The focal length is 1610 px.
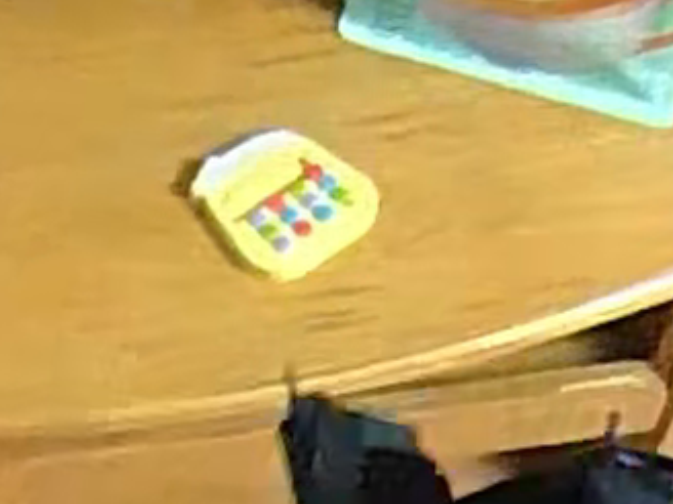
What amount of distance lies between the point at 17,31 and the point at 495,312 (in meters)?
0.306

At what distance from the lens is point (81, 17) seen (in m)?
0.886

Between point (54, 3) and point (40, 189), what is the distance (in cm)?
11.6

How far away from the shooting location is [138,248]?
2.698 ft

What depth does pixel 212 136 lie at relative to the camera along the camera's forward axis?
2.831 feet

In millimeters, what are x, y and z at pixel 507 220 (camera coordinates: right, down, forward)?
(90, -17, 848)

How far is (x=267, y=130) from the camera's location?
846mm

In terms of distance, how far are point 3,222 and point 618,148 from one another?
33.5 cm

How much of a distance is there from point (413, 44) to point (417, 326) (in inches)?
7.19

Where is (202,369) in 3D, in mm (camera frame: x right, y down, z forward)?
(-64, 56, 778)

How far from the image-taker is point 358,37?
0.906 m

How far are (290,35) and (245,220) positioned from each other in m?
0.132

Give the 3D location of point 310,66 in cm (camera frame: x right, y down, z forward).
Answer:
(-1.4, -10.3, 88.9)

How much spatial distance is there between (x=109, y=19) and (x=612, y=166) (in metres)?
0.288

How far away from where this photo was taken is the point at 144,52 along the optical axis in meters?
0.884

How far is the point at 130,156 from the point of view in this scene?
0.855 metres

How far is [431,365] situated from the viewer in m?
0.800

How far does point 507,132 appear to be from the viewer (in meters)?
0.885
